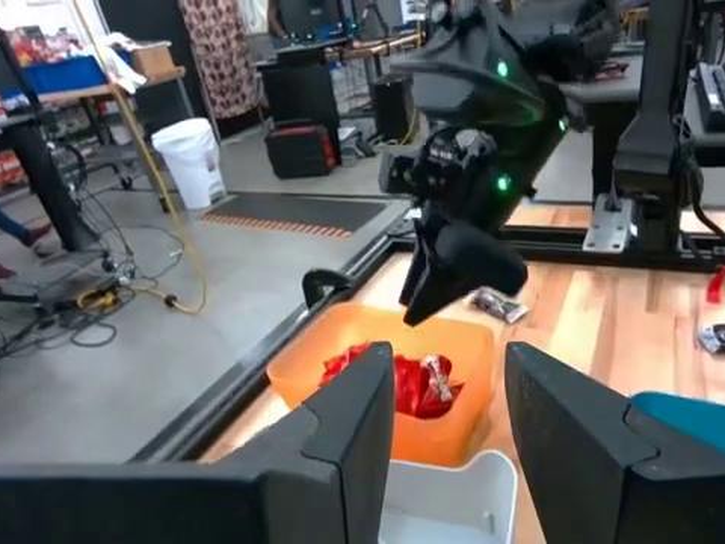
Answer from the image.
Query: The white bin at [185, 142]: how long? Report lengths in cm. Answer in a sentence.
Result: The longest measurement of the white bin at [185, 142] is around 62.2 centimetres.
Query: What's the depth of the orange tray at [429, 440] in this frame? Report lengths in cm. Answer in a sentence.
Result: The z-distance from the camera to the orange tray at [429, 440] is 36.8 centimetres.
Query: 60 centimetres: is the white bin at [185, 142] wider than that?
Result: No.
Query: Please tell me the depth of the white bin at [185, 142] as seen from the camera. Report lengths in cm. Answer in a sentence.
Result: From where the picture was taken, the white bin at [185, 142] is about 370.5 centimetres away.
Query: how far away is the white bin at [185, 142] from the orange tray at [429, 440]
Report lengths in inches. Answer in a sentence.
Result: Taking depth into account, the orange tray at [429, 440] and the white bin at [185, 142] are 154.1 inches apart.
